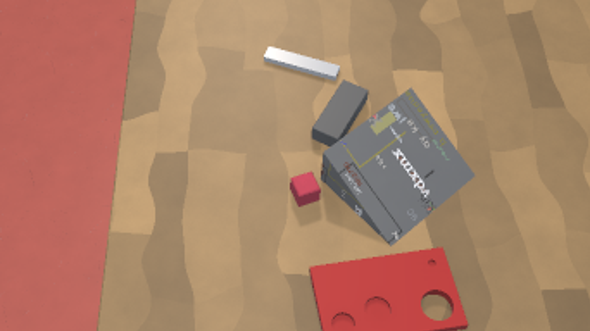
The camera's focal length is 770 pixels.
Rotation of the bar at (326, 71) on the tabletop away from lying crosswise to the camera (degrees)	19
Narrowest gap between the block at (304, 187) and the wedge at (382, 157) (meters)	0.013
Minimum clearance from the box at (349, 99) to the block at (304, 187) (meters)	0.057
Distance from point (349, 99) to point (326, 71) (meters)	0.064
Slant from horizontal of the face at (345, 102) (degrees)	1
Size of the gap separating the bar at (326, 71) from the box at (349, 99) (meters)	0.018
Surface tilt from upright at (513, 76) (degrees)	90
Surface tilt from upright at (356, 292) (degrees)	90
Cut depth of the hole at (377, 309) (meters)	0.005
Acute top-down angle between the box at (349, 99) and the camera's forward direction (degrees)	25
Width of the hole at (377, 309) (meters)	0.028
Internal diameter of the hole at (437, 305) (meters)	0.035
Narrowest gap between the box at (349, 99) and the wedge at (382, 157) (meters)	0.017
